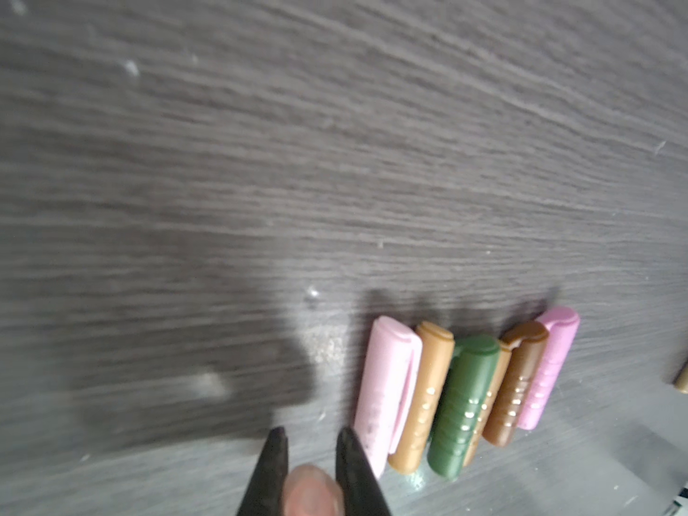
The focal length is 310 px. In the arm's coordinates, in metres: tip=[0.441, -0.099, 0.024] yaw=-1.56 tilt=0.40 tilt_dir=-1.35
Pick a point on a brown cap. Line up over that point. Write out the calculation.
Brown cap: at (525, 339)
Going straight down, the gripper lands at: (294, 423)
Offset right in the image ≈ 0.096 m
Offset up in the image ≈ 0.011 m
Image right, in the arm's axes = (cos(yaw), sin(yaw)) = (cos(-1.56), sin(-1.56)) = (0.011, -1.000)
Image up, in the arm's axes = (-sin(yaw), cos(yaw)) = (1.000, 0.011)
Move = offset right × image right + offset up × image up = 0.096 × (0.011, -1.000) + 0.011 × (1.000, 0.011) = (0.012, -0.096) m
New position = tip + move = (0.441, -0.099) + (0.012, -0.096) = (0.453, -0.195) m
Distance to move = √(0.012² + (-0.096)²) = 0.097 m
Already lined up (within 0.02 m)? 0.097 ≥ 0.02, so no
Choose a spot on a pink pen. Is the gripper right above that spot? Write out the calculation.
Pink pen: at (393, 347)
Going straight down, the gripper lands at: (294, 423)
Offset right in the image ≈ 0.026 m
Offset up in the image ≈ 0.030 m
Image right, in the arm's axes = (cos(yaw), sin(yaw)) = (cos(-1.56), sin(-1.56)) = (0.011, -1.000)
Image up, in the arm's axes = (-sin(yaw), cos(yaw)) = (1.000, 0.011)
Move = offset right × image right + offset up × image up = 0.026 × (0.011, -1.000) + 0.030 × (1.000, 0.011) = (0.030, -0.026) m
New position = tip + move = (0.441, -0.099) + (0.030, -0.026) = (0.471, -0.125) m
Distance to move = √(0.030² + (-0.026)²) = 0.040 m
Lined up (within 0.02 m)? 0.040 ≥ 0.02, so no
